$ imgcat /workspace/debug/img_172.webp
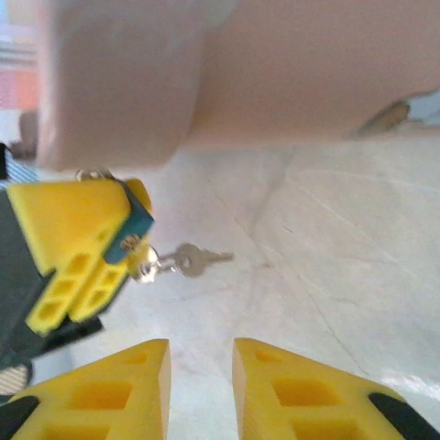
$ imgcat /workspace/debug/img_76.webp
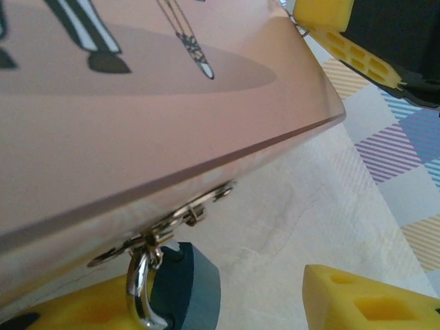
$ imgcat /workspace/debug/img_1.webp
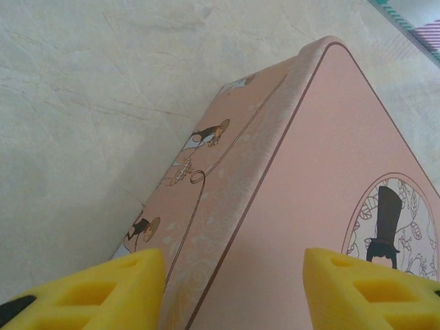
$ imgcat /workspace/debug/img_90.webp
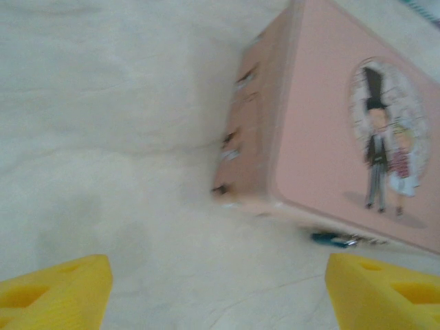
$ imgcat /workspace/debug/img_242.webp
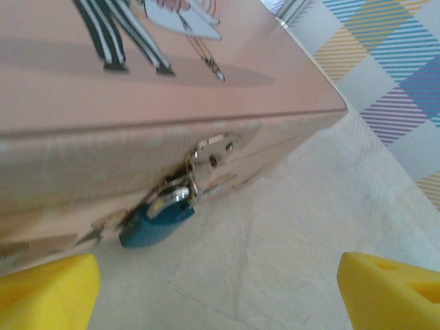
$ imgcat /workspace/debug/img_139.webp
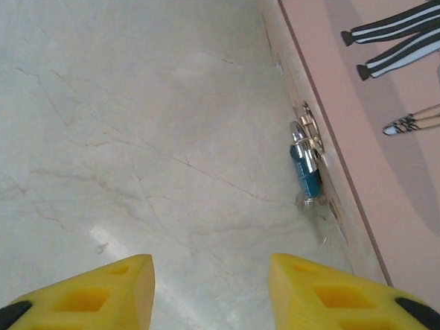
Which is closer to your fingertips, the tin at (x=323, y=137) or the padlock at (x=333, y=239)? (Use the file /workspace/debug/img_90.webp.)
tin
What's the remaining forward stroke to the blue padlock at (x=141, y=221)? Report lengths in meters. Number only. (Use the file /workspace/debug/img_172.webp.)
0.049
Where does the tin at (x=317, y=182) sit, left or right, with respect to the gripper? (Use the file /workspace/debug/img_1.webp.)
right
